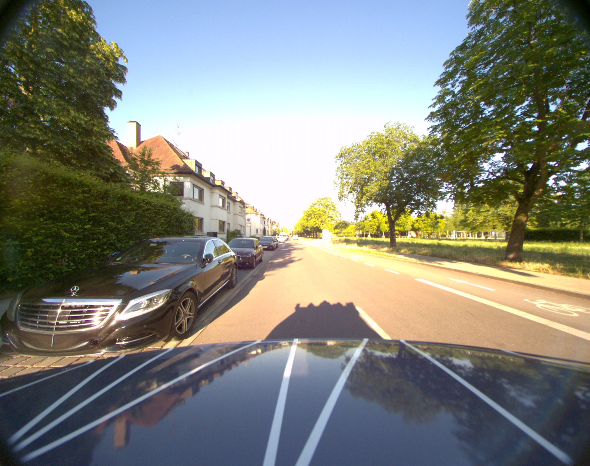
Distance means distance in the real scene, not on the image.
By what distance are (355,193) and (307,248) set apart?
936cm

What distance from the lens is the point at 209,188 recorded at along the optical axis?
22.8 meters

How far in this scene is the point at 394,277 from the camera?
7.70m

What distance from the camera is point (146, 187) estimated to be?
12.7 metres

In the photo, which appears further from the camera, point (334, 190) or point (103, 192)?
point (334, 190)

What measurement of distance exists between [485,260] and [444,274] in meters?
3.50

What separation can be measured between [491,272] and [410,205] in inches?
449

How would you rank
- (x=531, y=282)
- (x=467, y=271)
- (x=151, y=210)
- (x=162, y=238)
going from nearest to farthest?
(x=531, y=282) < (x=467, y=271) < (x=151, y=210) < (x=162, y=238)

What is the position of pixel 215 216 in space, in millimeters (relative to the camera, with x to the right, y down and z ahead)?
(-9107, -2113, 23356)

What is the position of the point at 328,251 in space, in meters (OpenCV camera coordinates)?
(3.12, 1.57, 20.30)

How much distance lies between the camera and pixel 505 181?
31.0ft

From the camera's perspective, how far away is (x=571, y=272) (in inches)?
271

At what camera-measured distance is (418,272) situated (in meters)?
8.45

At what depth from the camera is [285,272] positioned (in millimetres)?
9288

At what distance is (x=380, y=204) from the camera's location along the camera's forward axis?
18.3 metres

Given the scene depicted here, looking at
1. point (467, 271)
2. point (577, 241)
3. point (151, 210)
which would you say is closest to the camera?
point (467, 271)

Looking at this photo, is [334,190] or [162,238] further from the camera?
[334,190]

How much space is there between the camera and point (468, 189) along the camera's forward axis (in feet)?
29.1

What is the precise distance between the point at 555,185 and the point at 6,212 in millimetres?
17713

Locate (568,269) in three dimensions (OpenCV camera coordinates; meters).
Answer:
(9.70, 1.21, 7.37)

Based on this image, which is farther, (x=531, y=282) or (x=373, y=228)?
(x=373, y=228)

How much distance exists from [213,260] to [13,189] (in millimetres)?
4031

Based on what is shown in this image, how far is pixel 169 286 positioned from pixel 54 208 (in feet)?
15.0
